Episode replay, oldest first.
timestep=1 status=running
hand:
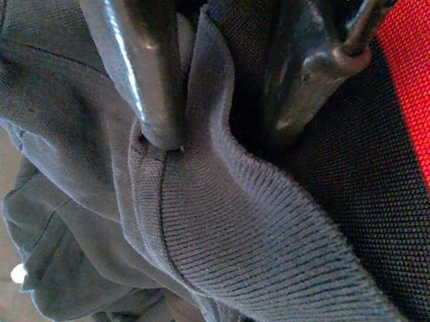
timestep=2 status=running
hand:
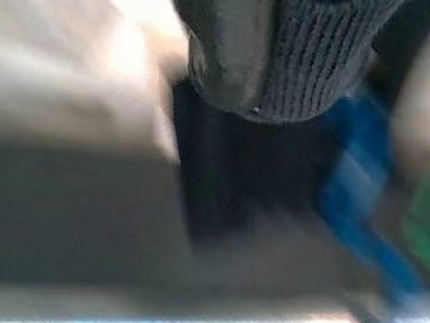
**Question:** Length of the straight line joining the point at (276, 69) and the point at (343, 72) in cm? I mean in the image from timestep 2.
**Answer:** 1.0 cm.

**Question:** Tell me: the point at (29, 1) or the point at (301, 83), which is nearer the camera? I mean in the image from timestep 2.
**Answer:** The point at (301, 83).

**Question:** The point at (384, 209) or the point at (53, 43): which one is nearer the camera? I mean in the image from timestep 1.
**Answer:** The point at (384, 209).

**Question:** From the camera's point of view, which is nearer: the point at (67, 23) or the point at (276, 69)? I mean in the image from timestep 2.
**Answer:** The point at (276, 69).

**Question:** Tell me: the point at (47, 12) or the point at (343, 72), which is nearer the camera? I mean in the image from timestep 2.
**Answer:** The point at (343, 72).

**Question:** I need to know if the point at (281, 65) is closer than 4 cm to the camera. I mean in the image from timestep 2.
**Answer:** No.

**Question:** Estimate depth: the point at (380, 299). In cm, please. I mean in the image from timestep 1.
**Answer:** 5.9 cm.

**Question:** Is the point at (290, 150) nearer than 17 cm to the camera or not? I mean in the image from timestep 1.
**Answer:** Yes.

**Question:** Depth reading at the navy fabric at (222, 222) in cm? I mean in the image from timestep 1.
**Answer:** 7.7 cm.

